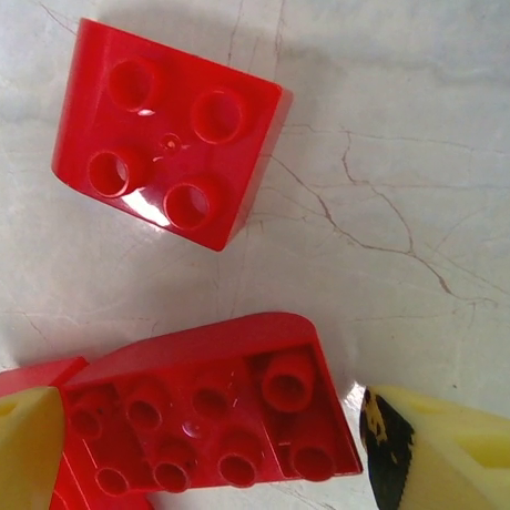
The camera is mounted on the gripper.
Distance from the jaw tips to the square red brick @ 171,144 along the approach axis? Something like 10mm.
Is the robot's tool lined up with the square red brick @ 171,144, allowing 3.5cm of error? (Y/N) N
